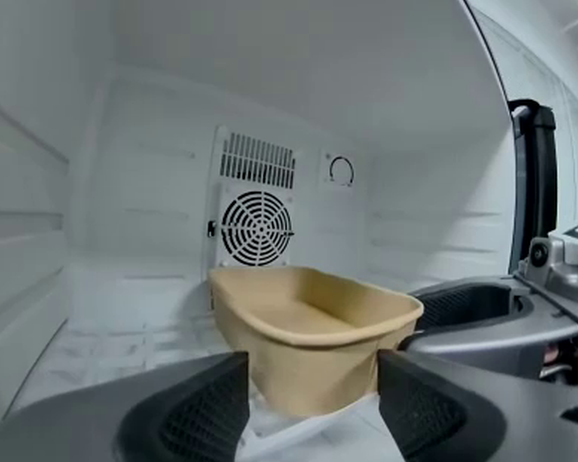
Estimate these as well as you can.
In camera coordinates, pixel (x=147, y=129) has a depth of 0.185 meters.
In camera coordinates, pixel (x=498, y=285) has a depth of 0.126 meters.
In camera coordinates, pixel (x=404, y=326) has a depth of 0.097 meters.
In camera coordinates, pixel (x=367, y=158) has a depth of 0.327 meters.
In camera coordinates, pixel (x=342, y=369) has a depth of 0.081 meters.
